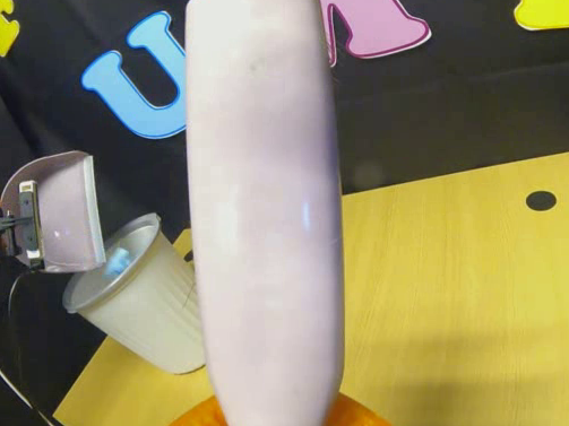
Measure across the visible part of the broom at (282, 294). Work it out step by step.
Actual size ≈ 3.6 cm
Edges: (198, 300), (342, 291)
Size in pixels = √((342 - 198)² + (300 - 291)²) = 144 px
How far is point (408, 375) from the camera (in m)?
0.368
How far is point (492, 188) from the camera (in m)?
0.545
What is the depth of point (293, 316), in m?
0.081
